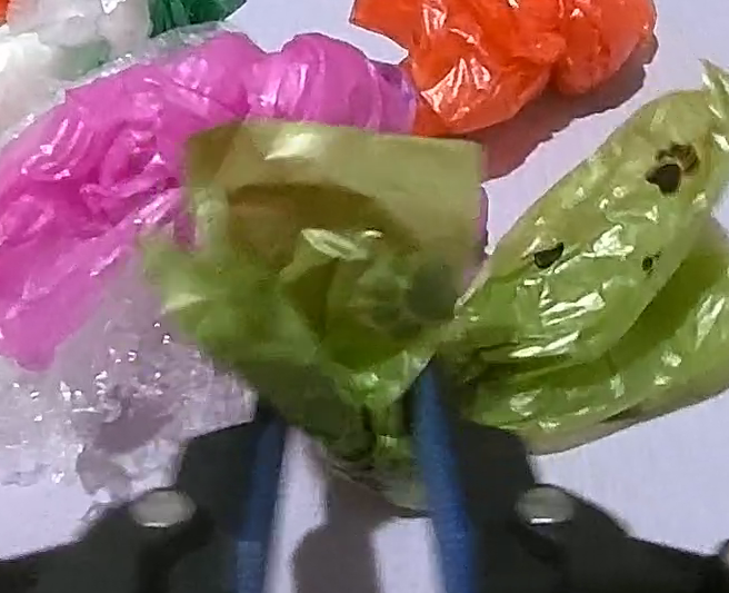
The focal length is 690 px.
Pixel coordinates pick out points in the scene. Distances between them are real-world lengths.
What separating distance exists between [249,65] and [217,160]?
0.053m

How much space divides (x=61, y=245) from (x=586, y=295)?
0.374ft

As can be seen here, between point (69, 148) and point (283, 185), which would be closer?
point (283, 185)

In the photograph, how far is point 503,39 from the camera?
0.630ft

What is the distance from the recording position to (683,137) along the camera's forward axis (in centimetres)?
13.4

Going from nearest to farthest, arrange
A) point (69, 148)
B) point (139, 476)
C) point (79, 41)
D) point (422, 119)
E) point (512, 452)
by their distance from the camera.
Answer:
point (512, 452)
point (69, 148)
point (139, 476)
point (422, 119)
point (79, 41)

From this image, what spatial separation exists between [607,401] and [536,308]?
1.06 inches

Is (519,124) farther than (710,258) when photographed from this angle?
Yes

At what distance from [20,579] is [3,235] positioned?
0.088m

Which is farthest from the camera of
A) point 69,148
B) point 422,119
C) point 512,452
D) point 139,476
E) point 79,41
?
point 79,41

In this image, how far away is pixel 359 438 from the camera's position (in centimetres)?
11.6

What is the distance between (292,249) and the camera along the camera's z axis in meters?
0.097

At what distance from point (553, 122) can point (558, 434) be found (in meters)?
0.122

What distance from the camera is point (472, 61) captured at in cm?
19.1

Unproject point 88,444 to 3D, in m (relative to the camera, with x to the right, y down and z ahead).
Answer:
(-0.071, 0.040, 0.164)

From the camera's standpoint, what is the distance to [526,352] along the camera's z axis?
0.139 m

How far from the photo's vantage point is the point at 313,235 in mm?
96

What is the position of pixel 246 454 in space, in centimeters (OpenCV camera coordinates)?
(-1.7, 2.3, 9.4)

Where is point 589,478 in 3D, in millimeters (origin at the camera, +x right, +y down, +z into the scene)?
(50, 42, 143)

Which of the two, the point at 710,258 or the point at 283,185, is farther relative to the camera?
the point at 710,258

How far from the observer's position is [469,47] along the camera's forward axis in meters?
0.190

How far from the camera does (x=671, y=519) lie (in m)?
0.133
